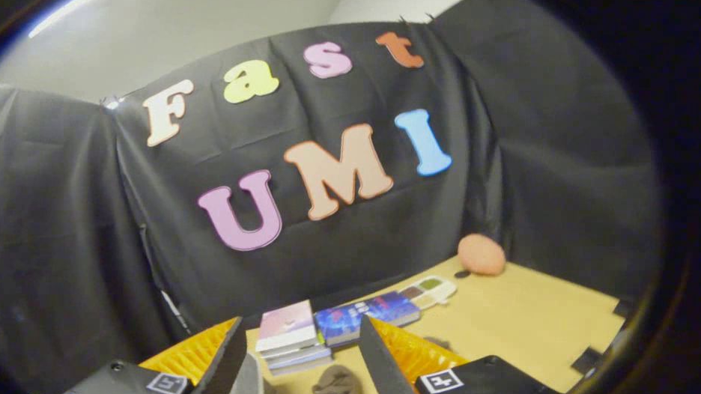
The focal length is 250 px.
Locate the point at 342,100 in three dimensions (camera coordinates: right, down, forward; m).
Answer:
(-0.019, -0.492, 1.019)

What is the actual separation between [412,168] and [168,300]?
127.1 centimetres

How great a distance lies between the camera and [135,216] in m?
0.76

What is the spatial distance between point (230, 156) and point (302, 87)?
47.7cm

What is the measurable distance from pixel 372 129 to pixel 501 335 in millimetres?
968

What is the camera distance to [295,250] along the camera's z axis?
946 mm

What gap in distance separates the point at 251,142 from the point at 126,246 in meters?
0.72

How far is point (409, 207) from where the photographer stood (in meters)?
1.05

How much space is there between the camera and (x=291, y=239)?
947mm

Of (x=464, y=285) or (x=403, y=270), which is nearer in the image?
(x=464, y=285)

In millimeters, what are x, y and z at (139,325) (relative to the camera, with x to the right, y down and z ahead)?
(-756, 523, 523)

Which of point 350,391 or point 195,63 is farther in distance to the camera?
point 195,63

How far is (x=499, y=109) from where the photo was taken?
1.01 metres

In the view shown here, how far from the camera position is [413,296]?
69.9cm

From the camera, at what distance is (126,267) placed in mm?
607

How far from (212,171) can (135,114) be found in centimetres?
62.8

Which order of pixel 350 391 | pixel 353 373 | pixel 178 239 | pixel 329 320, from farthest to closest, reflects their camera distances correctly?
pixel 178 239
pixel 329 320
pixel 353 373
pixel 350 391

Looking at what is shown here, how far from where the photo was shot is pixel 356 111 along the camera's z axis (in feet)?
3.37

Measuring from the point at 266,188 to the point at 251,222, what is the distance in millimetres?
168

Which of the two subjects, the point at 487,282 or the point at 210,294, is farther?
the point at 210,294

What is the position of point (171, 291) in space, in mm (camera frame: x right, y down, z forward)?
(-775, 458, 788)

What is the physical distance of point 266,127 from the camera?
3.148ft

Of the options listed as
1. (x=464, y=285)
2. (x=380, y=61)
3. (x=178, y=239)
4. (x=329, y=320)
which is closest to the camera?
(x=329, y=320)
